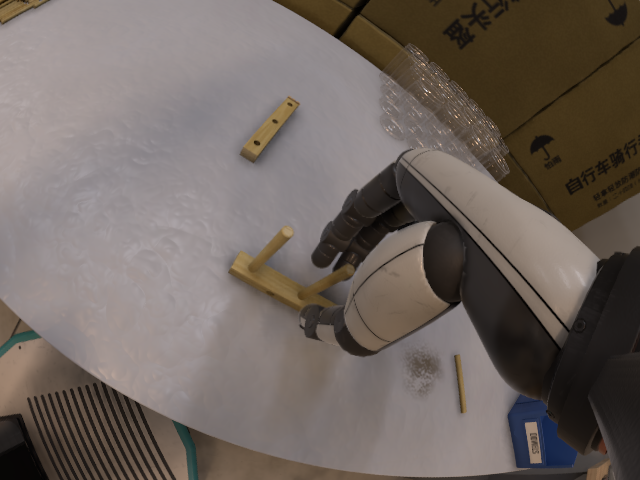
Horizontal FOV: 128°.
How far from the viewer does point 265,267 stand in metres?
0.258

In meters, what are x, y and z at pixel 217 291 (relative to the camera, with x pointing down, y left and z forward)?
(0.046, 0.091, 0.240)

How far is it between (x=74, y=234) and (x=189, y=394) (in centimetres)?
16.9

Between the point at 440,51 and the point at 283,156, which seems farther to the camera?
the point at 440,51

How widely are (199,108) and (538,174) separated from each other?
102.1 cm

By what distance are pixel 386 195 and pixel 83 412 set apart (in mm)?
751

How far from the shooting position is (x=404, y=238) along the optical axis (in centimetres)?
10.7

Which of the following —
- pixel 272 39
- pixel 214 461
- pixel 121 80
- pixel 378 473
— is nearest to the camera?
pixel 378 473

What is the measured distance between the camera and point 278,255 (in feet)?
0.945

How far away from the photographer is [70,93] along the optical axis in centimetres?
21.9

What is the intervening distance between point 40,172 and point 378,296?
31.7 cm

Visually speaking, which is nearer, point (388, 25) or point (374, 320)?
point (374, 320)

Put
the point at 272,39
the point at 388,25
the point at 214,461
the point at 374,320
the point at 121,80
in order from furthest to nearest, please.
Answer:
the point at 214,461, the point at 388,25, the point at 272,39, the point at 121,80, the point at 374,320

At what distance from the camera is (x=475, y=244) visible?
8.5cm

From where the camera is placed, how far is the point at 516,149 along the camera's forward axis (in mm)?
747

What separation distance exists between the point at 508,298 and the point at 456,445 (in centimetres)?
38.3

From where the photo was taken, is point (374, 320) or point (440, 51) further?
point (440, 51)

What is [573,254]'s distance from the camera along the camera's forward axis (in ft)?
0.198

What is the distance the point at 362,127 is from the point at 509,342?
1.537 ft

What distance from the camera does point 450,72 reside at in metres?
0.646

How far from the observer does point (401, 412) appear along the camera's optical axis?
0.282m

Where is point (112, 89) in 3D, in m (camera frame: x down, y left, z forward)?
(-0.185, 0.255, 0.253)

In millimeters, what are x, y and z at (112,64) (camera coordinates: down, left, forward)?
(-237, 280, 263)
